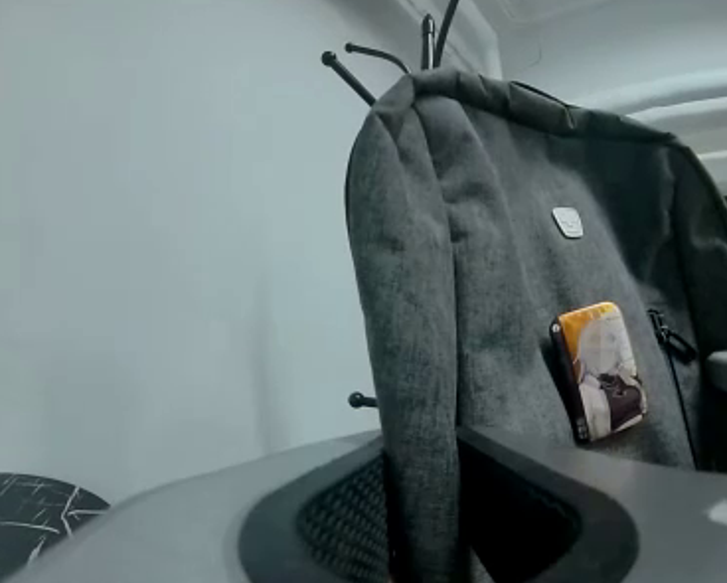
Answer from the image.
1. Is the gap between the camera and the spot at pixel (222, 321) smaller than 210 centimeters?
yes
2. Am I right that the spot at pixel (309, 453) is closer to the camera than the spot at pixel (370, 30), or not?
yes
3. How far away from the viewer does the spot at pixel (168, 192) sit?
Looks like 80.7 centimeters.
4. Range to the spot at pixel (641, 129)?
Its depth is about 13.9 centimeters.
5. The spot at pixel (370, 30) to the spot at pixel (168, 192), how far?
Roughly 139.6 centimeters in a straight line.
